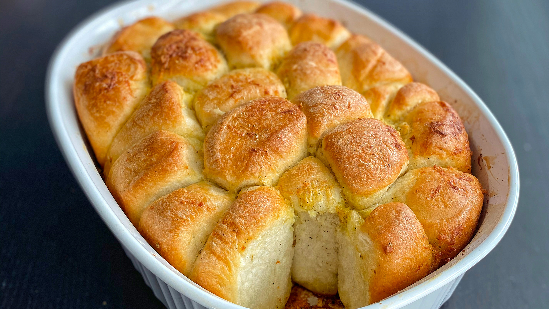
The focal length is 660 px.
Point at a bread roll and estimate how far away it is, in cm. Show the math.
Location: (314, 224)
Edge pixels: (308, 156), (319, 293)
Span in the image = sqrt((319 - 308)**2 + (293 - 156)**2) = 137 px
Actual span ~ 7.0 cm
Distance = focal length * actual span / span in the image = 660 * 7.0 / 137 = 33.7 cm
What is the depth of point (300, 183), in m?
0.326
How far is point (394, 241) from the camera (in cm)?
30.8
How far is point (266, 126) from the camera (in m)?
0.338
